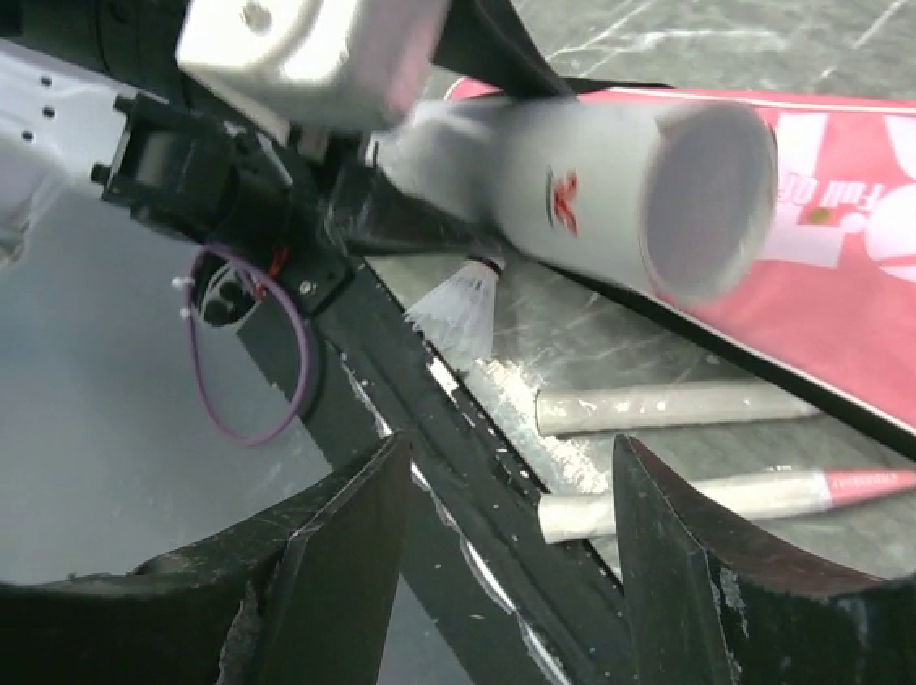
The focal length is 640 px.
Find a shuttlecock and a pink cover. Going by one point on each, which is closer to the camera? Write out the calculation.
Shuttlecock: at (462, 293), depth ≈ 46.6 cm
Pink cover: at (908, 229), depth ≈ 33.6 cm
Depths: 33.6 < 46.6
Closer to the camera: pink cover
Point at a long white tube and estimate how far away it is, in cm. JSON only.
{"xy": [616, 188], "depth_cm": 20.3}
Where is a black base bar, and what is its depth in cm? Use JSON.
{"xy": [487, 472], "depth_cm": 43.4}
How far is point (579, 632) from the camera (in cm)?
39.2
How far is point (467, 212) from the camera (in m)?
0.28
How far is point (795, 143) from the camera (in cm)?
38.0
